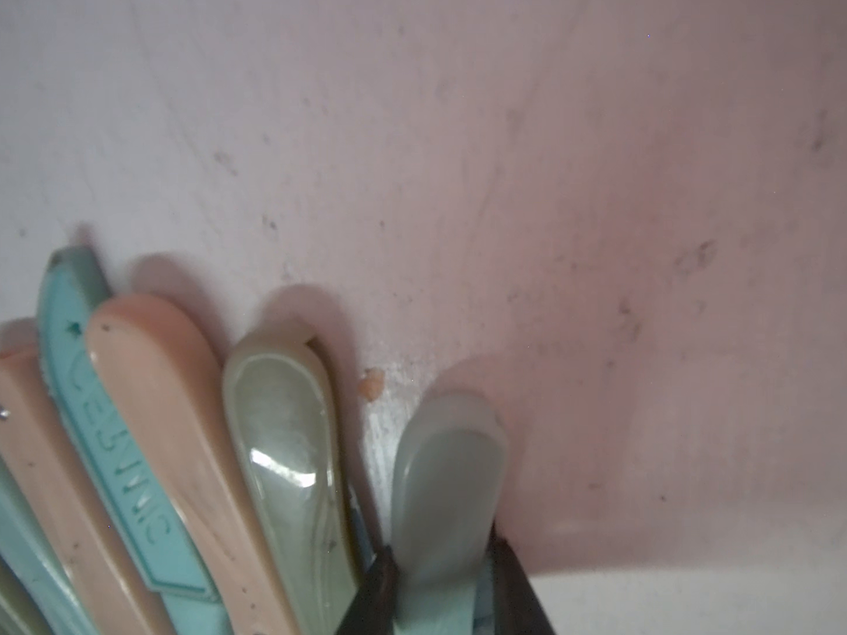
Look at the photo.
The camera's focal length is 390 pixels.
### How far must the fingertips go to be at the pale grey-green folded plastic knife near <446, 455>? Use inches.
Approx. 1.4in.

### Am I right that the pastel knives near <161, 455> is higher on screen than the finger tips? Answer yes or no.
Yes.

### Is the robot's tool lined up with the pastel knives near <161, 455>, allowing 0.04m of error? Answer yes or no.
No.

